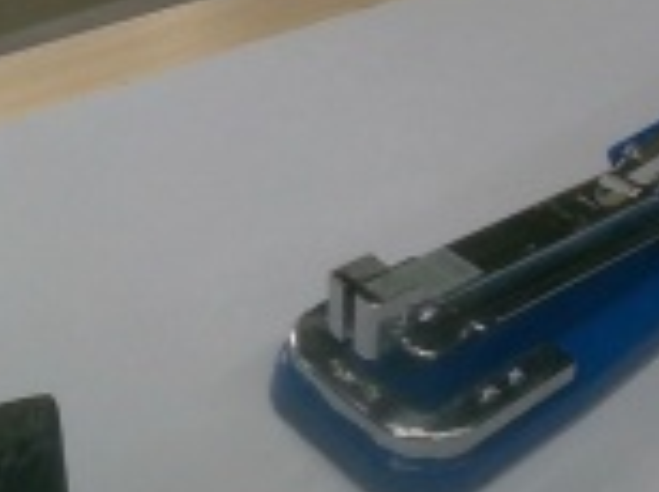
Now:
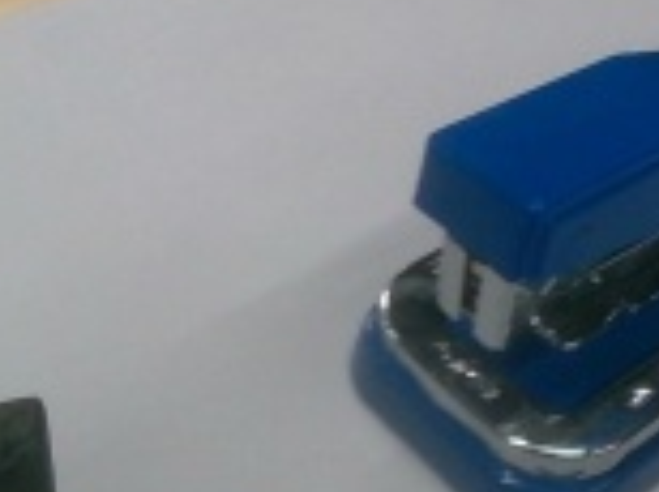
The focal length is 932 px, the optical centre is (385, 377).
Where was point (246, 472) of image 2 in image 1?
[182, 471]
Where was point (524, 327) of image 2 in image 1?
[391, 341]
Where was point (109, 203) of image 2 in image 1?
[74, 272]
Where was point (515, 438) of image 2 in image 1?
[395, 431]
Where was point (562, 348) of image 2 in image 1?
[422, 357]
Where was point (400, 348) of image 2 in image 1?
[307, 371]
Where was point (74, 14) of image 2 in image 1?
[46, 125]
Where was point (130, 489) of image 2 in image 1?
[89, 487]
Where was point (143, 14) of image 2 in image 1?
[104, 123]
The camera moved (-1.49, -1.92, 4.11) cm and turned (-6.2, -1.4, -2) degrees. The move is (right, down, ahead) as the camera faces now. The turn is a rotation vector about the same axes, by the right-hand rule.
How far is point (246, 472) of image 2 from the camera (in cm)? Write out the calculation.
In image 1: (182, 471)
Lens distortion: small
Without the rotation = (182, 471) rotated by (6.2, 1.4, 2) degrees = (205, 363)
Parallax in y = 363 - 472 = -109 px
Pixels from centre = 363 - 377 = -14 px
Depth = (focal length × move down - pixels from centre × move ahead) / parallax = (932 × (-1.92) - (-14) × 4.11) / (-109) = (-1789.44 - (-57.54)) / (-109) = -1731.9 / (-109) = 15.9 cm
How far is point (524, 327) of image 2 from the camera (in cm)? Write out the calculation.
In image 1: (391, 341)
Lens distortion: small
Without the rotation = (391, 341) rotated by (6.2, 1.4, 2) degrees = (417, 240)
Parallax in x = 417 - 524 = -107 px
Pixels from centre = 417 - 385 = 32 px
Depth = (focal length × move right - pixels from centre × move ahead) / parallax = (932 × (-1.49) - 32 × 4.11) / (-107) = (-1388.68 - 131.52) / (-107) = -1520.2 / (-107) = 14.2 cm
